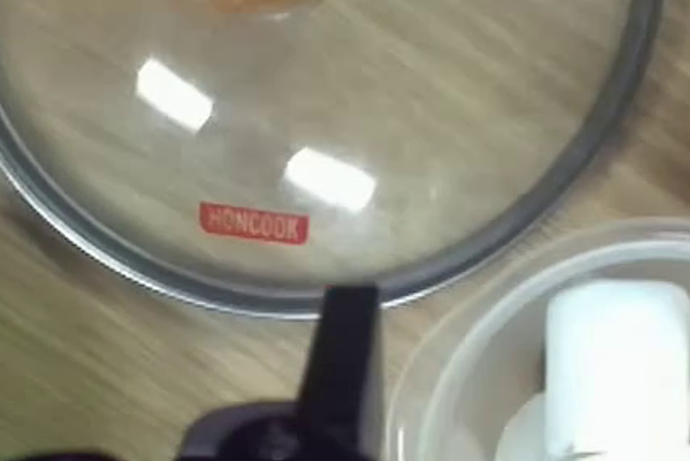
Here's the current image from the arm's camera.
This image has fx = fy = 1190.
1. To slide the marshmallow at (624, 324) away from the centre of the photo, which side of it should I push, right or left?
left
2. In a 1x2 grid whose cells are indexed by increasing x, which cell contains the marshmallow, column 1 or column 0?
column 1
